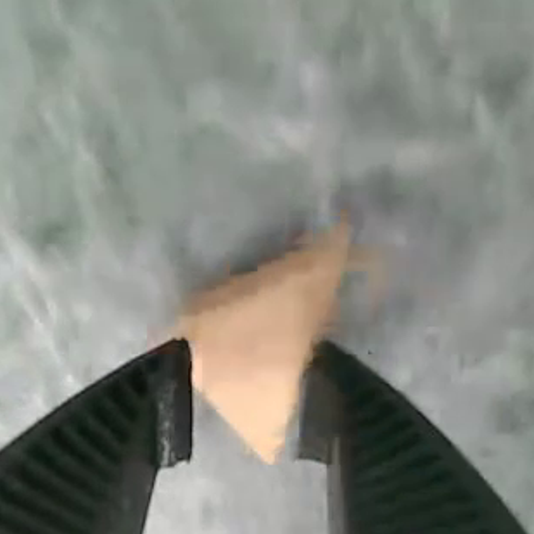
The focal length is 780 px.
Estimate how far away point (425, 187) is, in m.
0.12
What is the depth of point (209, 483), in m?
0.15
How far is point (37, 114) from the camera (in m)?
0.13
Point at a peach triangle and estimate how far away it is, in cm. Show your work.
Location: (267, 320)
Opposite edges: (195, 295), (314, 345)
Span in pixels = √((314 - 195)² + (345 - 295)²) = 129 px
Actual span ≈ 2.2 cm
Distance from the camera = focal length × actual span / span in pixels = 780 × 2.2 / 129 = 13.3 cm
